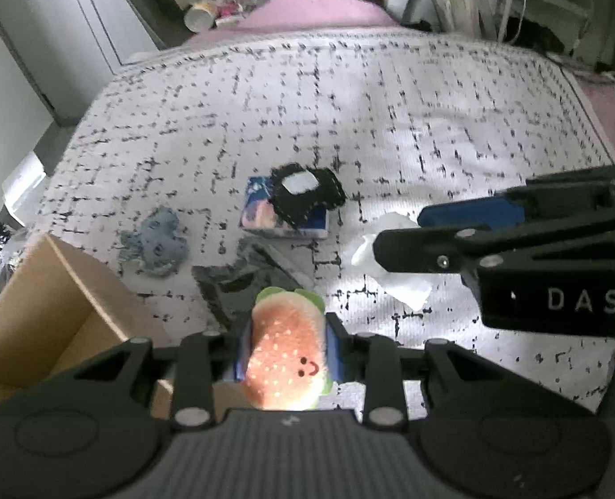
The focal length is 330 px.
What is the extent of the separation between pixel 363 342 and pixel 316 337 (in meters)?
0.03

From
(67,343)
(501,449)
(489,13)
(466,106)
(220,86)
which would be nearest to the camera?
(501,449)

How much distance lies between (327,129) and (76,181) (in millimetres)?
305

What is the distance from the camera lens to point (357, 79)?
36.2cm

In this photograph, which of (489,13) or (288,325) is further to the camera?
(489,13)

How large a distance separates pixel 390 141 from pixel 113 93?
1.342ft

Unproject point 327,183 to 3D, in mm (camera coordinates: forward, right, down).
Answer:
(252, 16, -51)

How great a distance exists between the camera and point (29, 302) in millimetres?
186

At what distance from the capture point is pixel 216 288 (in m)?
0.23

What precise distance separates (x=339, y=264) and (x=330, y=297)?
2.9 centimetres

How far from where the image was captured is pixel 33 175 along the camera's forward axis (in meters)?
0.83

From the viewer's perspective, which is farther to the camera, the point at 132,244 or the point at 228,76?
the point at 228,76

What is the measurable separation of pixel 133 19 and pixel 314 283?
43.78 inches

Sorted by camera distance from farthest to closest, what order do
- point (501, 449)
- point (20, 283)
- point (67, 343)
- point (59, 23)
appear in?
point (59, 23) > point (67, 343) > point (20, 283) > point (501, 449)

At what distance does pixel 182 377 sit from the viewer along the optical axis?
73 mm

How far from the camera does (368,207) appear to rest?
27.4cm

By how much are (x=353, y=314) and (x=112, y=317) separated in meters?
0.16

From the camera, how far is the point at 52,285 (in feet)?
0.65

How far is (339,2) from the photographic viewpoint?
46.3cm

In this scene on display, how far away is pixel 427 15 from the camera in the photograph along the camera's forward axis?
74.7 cm

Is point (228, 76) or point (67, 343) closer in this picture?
point (67, 343)

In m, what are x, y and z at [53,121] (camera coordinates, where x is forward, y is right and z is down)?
(1.109, -1.170, -0.588)

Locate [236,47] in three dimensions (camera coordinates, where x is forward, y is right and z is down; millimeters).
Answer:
(404, -98, -290)
